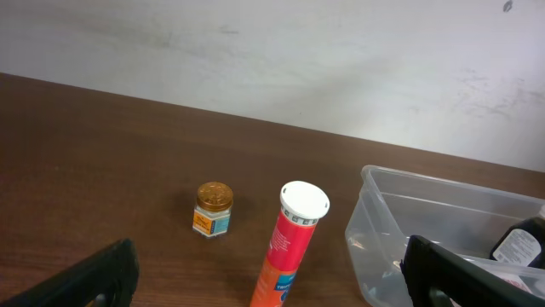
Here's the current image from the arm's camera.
In a horizontally flipped copy of this photo, which side of the white cap at (305,200) would the dark bottle at (519,248) be on: right or left?

left

Knock the white cap at (305,200) into the dark bottle at (519,248): which way does the dark bottle at (519,248) go on camera, left or right?

right

